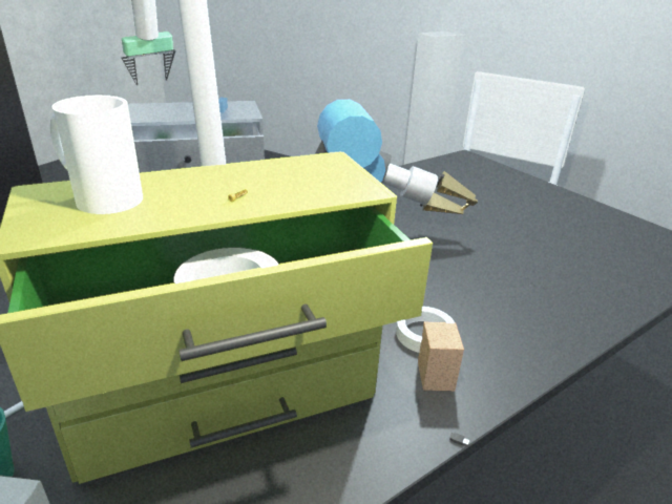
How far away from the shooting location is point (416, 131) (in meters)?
2.84

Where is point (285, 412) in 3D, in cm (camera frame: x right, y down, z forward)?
(-6.7, 21.1, 67.9)

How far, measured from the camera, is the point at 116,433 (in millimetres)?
621

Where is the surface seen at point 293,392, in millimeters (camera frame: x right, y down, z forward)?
(-58, 192, 707)

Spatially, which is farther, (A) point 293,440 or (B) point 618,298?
(B) point 618,298

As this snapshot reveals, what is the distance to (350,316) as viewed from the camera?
1.823 feet

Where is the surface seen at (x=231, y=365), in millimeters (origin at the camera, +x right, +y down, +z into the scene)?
(-121, 132, 596)

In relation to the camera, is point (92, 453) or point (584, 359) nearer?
point (92, 453)

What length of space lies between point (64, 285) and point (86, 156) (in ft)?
0.52

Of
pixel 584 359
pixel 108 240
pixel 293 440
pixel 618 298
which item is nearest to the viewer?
pixel 108 240

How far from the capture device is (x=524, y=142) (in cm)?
211.2

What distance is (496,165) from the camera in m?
1.68

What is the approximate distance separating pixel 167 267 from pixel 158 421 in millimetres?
192

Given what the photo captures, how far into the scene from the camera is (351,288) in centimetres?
53.6

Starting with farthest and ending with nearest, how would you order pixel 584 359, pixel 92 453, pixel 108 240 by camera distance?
pixel 584 359 > pixel 92 453 > pixel 108 240

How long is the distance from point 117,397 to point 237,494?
19.3cm

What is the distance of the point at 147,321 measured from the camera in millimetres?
461

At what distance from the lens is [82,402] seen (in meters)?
0.58

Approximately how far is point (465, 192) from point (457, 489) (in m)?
0.83

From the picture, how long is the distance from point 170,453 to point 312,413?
7.77 inches

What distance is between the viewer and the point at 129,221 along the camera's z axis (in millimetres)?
547

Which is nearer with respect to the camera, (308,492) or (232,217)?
(232,217)

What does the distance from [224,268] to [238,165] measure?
16.1cm
